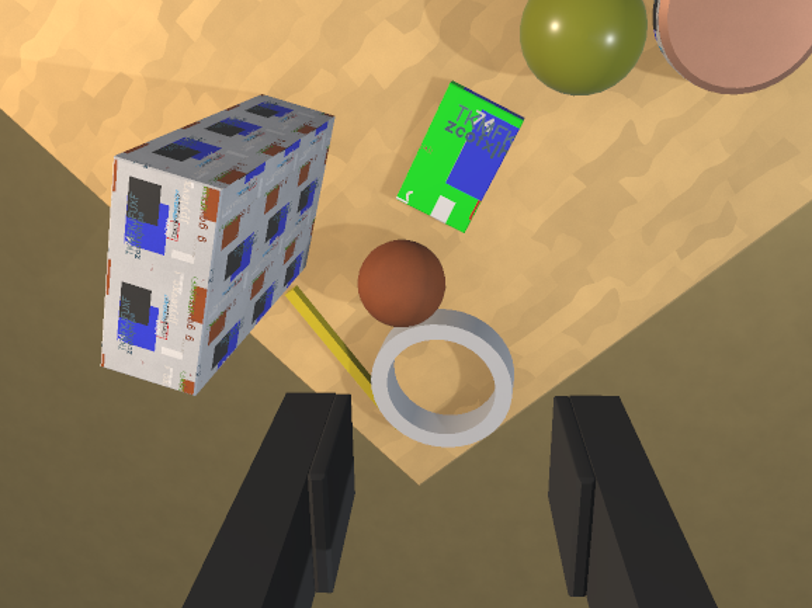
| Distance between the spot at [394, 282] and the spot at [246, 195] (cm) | 12.5 |
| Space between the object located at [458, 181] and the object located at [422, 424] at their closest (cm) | 6.1 |
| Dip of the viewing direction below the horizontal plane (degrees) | 62 |
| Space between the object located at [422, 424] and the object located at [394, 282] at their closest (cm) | 0.6 |
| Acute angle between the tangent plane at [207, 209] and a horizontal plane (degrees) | 0 |
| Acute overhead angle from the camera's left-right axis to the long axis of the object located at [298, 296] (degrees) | 53 |
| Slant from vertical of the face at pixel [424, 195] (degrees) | 90 |
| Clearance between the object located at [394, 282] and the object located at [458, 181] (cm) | 1.9 |
